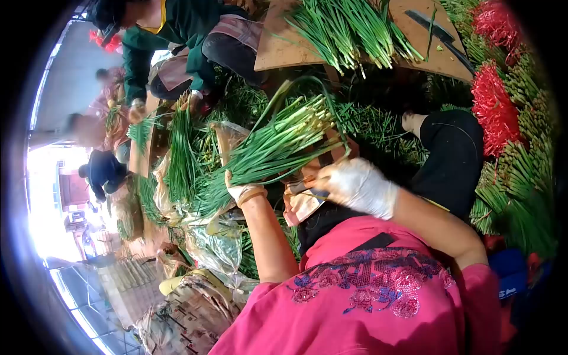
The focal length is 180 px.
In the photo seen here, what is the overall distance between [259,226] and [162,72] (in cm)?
89.7

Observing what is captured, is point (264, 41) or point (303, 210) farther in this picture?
point (264, 41)

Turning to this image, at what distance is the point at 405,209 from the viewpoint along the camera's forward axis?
271 millimetres

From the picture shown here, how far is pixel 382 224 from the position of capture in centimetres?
30.8

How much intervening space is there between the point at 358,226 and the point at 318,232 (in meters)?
0.096

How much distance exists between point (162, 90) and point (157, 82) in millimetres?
51

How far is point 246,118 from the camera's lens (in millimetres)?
974

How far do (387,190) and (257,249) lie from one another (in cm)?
28.3

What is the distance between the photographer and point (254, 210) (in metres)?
0.385

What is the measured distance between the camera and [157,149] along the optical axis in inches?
55.22

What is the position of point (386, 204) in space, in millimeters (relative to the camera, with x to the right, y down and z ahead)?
(159, 44, 271)

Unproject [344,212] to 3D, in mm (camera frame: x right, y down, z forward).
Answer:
(127, 81, 406)

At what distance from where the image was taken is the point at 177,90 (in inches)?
28.32

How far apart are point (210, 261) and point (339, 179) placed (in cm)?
59.9

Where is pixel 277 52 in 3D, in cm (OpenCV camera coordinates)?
(-4.0, -38.6, 45.9)

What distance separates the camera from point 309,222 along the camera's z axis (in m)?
0.424

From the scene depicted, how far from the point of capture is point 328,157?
402 millimetres

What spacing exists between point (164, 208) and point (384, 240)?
888 mm

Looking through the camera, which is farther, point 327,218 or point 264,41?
point 264,41

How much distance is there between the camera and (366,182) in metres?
0.284
